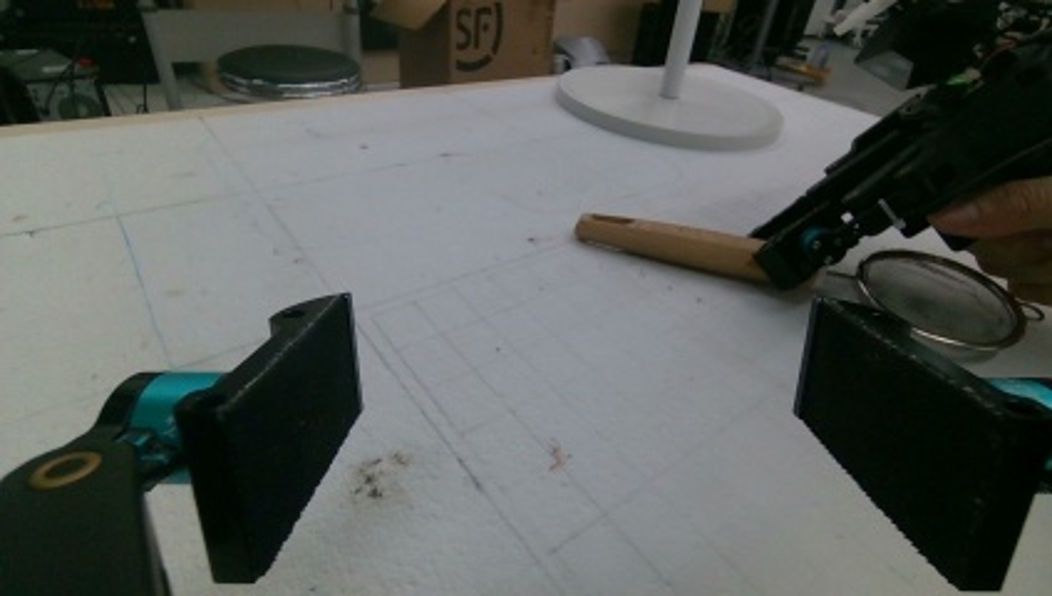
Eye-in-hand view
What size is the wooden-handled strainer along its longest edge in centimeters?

around 9.5 cm

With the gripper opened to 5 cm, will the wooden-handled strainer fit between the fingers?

yes

